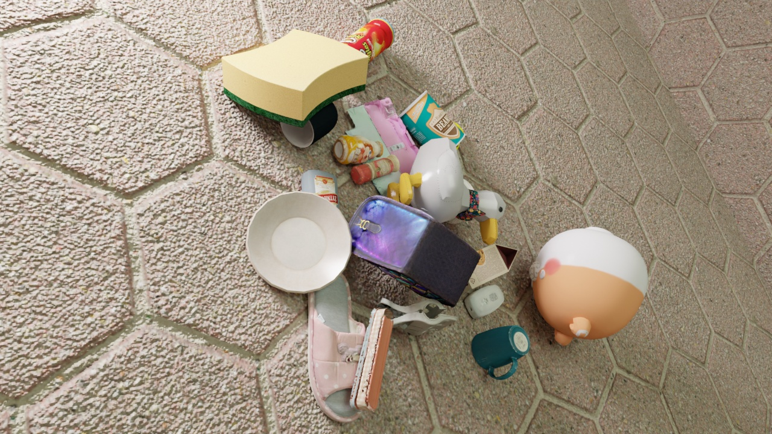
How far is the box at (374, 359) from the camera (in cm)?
95.8
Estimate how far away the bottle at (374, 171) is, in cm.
120.6
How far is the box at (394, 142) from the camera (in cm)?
127.6
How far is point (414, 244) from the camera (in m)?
1.01
